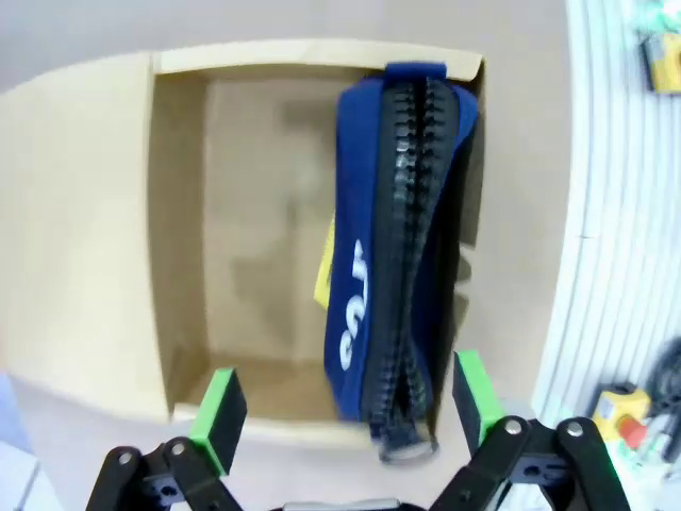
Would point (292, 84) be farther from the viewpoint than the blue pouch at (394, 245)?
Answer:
yes
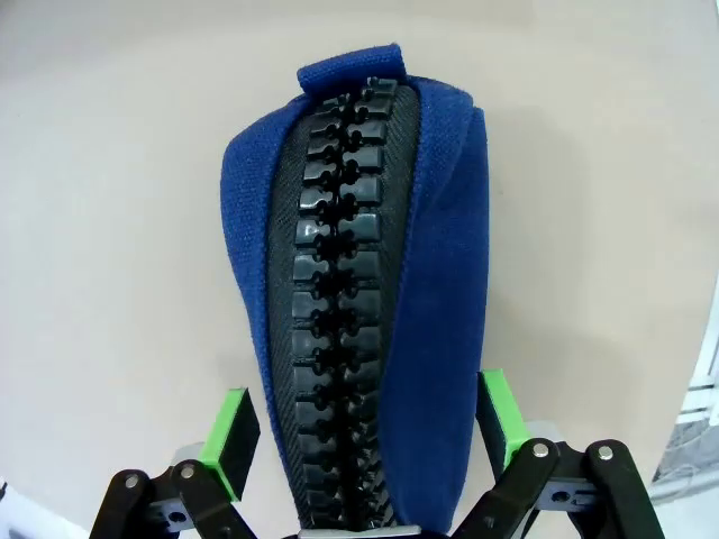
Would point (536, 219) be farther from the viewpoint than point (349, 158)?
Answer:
yes
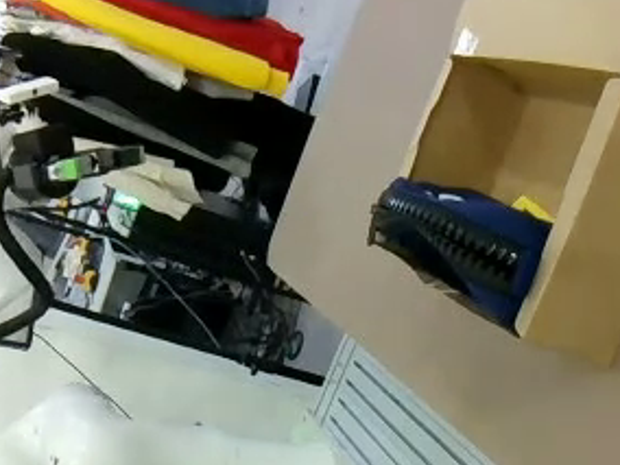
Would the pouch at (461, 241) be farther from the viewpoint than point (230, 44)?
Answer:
no
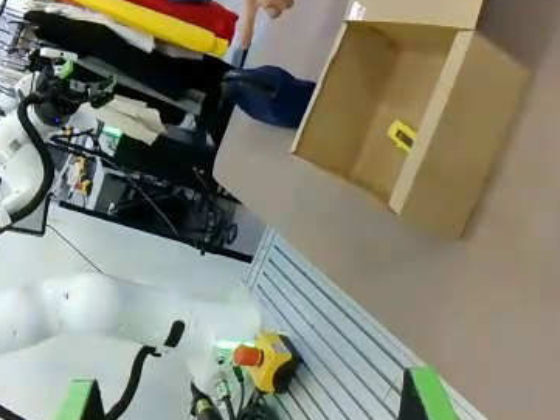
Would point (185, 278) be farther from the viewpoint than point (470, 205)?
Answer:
yes
